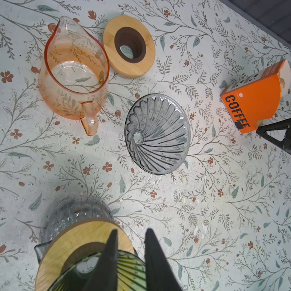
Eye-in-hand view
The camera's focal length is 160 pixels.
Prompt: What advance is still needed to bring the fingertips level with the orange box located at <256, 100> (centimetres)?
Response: 29cm

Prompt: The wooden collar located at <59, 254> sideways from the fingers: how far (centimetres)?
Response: left 7cm

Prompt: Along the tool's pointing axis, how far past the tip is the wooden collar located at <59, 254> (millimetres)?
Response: 37mm

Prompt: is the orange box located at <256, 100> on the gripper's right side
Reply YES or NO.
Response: YES

